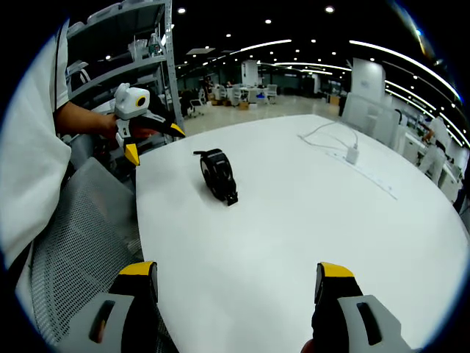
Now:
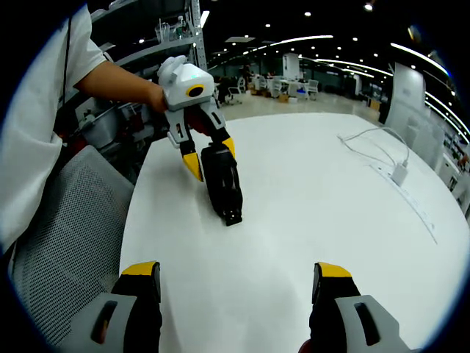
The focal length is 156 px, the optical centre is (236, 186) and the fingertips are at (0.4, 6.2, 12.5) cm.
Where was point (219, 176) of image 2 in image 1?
[222, 169]
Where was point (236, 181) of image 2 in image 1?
[230, 173]
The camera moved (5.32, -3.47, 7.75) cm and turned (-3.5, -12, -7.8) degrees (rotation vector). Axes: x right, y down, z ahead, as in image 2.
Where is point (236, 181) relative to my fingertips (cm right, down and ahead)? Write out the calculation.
Match in image 1: (230, 173)
Lens distortion: small
Without the rotation = (230, 173) rotated by (3.5, 12, 7.8) degrees = (265, 165)
Parallax in x = 265 − 236 = 29 px
Pixels from centre = 265 − 236 = 29 px
Depth = (focal length × move right − pixels from centre × move ahead) ÷ parallax = (156 × 5.32 − 29 × 7.75) ÷ 29 = (829.92 − 224.75) ÷ 29 = 605.17 ÷ 29 = 20.9 cm
Right of the camera = (x − centre x) × depth ÷ focal length = (236 − 236) × 20.9 ÷ 156 = 0.0 cm
Down from the camera = (y − centre y) × depth ÷ focal length = (181 − 186) × 20.9 ÷ 156 = -0.7 cm
Offset = (right, down, depth) − fingertips = (0.0, -0.7, 20.9) − (0.4, 6.2, 12.5) = (-0.4, -6.9, 8.4) cm
Is that point where the fingertips would close? no
